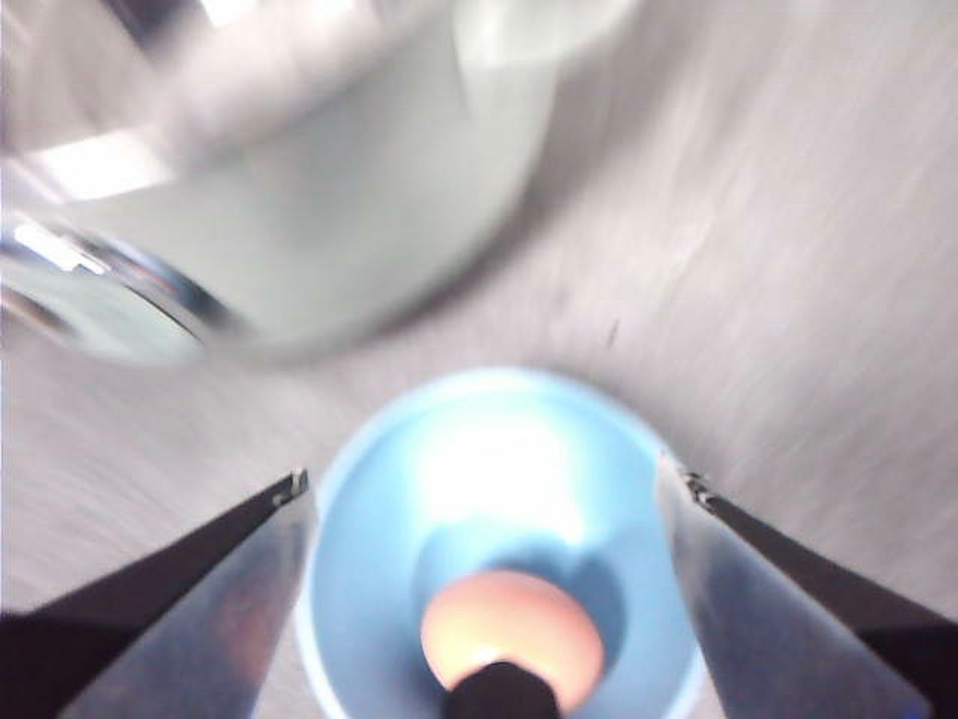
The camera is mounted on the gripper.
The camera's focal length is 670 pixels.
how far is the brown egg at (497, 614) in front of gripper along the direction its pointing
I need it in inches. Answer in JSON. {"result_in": 1.9}
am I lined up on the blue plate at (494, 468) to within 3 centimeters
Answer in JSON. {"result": false}
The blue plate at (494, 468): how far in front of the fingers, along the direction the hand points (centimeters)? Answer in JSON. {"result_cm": 9.7}
